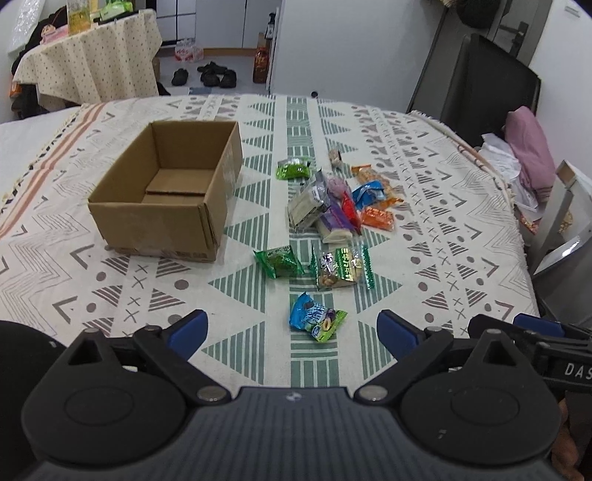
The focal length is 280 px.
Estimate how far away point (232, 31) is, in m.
2.002
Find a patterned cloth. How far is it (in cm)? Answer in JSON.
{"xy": [444, 222], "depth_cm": 44.8}
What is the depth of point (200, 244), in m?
0.293
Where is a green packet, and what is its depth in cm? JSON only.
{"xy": [279, 261], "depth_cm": 31.8}
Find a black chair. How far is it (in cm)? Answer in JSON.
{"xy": [481, 96], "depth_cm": 60.4}
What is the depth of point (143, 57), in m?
0.707
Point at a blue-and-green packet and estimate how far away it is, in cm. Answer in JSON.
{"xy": [316, 320], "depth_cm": 29.4}
